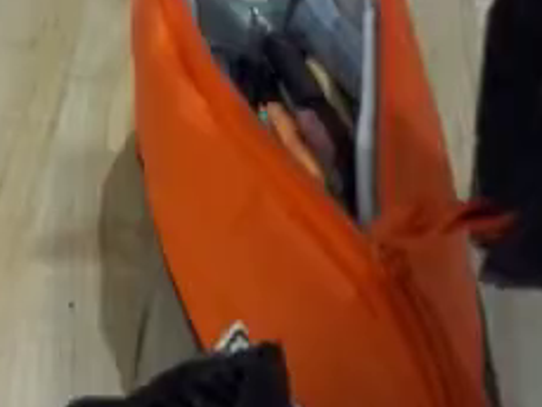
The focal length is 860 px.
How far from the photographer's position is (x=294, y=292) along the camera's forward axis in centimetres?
21.2

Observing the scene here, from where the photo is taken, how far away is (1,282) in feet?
1.013

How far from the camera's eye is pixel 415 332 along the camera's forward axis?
0.195 meters

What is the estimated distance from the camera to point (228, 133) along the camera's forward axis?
0.728 ft

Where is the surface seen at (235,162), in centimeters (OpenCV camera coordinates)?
(-0.9, -1.0, 22.0)

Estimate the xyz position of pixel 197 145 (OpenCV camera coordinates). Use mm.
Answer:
(-20, -15, 232)

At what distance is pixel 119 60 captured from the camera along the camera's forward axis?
386 millimetres

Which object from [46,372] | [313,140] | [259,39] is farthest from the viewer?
[259,39]

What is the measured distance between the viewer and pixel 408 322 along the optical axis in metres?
0.196

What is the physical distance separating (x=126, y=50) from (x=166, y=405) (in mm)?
270

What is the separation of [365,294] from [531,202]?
0.047 meters

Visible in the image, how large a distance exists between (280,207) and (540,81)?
69mm

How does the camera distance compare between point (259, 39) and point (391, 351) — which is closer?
point (391, 351)

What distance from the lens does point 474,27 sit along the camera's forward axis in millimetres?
420

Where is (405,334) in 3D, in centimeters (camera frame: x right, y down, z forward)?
(3.1, 3.0, 19.5)

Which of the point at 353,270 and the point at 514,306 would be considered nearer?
the point at 353,270

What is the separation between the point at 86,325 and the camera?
30.0 centimetres

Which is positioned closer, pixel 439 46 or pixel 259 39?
pixel 259 39

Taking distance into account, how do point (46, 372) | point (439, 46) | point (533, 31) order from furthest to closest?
1. point (439, 46)
2. point (46, 372)
3. point (533, 31)

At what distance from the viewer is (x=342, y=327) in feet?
0.668

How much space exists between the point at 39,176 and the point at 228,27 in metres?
0.095

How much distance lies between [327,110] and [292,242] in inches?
4.61

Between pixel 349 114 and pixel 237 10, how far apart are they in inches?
2.21
